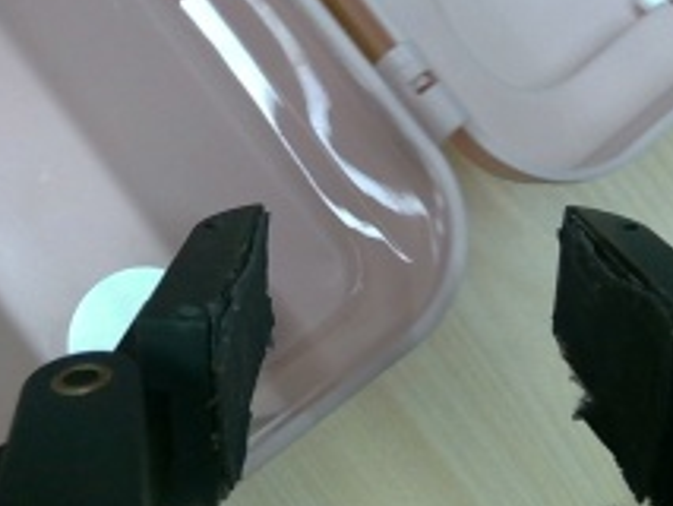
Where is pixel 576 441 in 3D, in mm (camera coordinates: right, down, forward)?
(89, 70, 256)

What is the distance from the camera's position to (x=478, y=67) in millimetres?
156

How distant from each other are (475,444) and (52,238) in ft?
0.553

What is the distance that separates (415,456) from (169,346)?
19.4 centimetres

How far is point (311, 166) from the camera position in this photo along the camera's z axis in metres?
0.254

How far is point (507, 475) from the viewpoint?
25.3cm

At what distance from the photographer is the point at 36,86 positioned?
24.9 centimetres

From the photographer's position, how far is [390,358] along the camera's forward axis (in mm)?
126

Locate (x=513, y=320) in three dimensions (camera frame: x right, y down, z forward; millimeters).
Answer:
(67, 25, 258)

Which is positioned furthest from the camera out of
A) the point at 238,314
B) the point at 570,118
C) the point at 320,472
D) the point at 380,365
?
the point at 320,472

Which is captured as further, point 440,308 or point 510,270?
point 510,270

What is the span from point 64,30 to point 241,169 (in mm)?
83

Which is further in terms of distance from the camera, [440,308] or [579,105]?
[579,105]

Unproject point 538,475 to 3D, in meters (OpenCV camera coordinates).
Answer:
(0.074, 0.081, 0.254)

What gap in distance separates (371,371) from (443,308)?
18 mm

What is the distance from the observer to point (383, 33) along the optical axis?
133mm

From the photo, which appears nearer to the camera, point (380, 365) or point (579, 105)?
point (380, 365)

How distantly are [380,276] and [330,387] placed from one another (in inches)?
5.10

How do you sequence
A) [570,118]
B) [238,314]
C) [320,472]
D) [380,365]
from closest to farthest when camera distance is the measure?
1. [238,314]
2. [380,365]
3. [570,118]
4. [320,472]

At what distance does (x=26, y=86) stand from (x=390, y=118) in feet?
0.575

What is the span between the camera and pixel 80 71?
0.250 meters

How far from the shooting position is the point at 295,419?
0.398 feet

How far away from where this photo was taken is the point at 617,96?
0.160m
